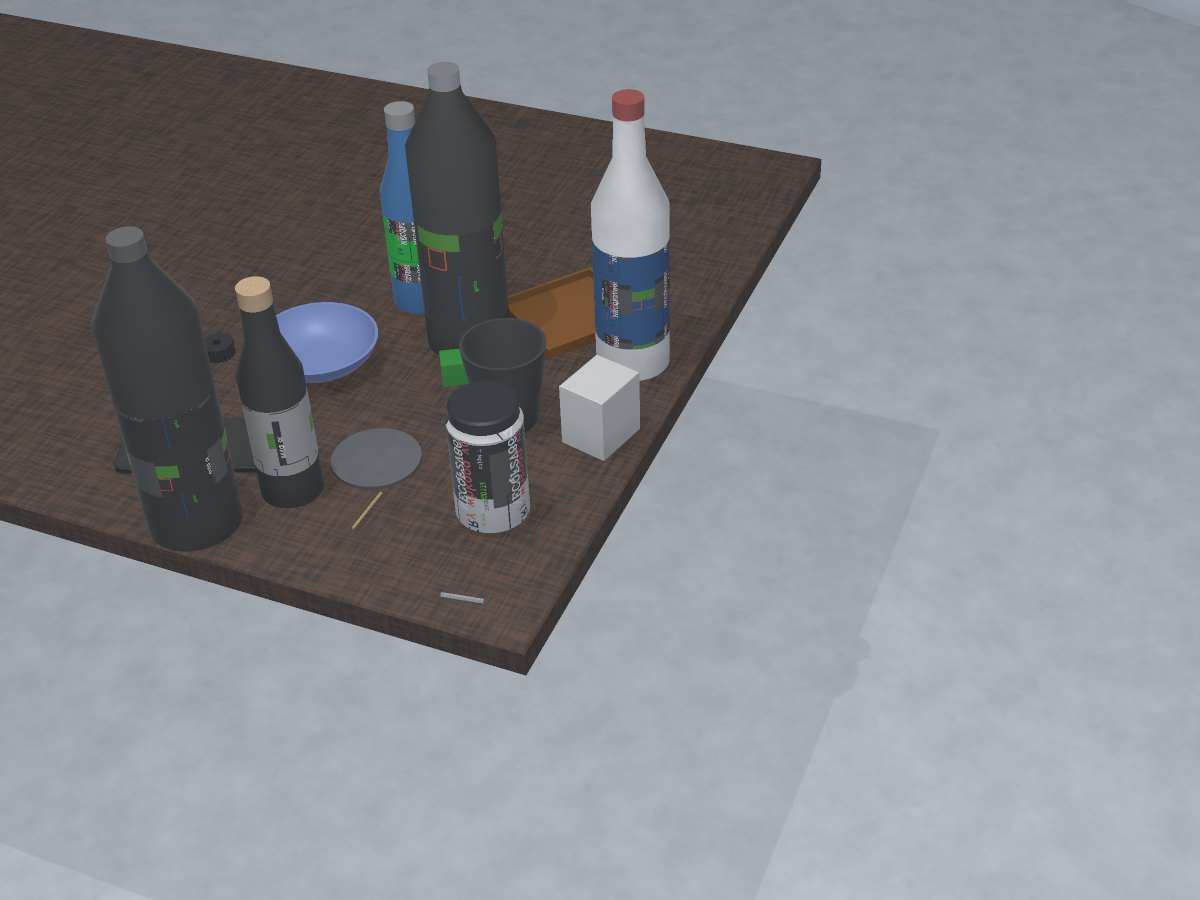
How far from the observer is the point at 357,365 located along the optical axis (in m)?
1.665

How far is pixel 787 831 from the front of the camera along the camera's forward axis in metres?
2.024

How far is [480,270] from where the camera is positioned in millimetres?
1640

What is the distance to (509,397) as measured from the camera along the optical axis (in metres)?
1.445

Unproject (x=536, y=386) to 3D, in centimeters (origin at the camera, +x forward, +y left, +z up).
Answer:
(158.4, 6.1, 6.1)

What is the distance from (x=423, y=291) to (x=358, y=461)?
0.679 feet

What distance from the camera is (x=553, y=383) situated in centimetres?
167.4

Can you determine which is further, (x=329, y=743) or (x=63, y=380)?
(x=329, y=743)

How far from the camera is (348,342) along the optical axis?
172.9 cm

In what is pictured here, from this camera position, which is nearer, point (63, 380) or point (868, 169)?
point (63, 380)

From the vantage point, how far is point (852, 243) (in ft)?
9.927

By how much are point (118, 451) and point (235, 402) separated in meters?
0.129

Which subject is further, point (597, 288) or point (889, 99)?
point (889, 99)

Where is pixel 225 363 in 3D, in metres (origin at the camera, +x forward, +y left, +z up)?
(1.716, 0.392, 0.091)

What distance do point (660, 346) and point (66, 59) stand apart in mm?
1091

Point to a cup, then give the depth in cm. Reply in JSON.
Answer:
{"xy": [507, 352], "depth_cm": 162.5}

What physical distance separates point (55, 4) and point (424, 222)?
2.698 metres

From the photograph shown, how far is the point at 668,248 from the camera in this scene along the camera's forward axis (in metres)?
1.603
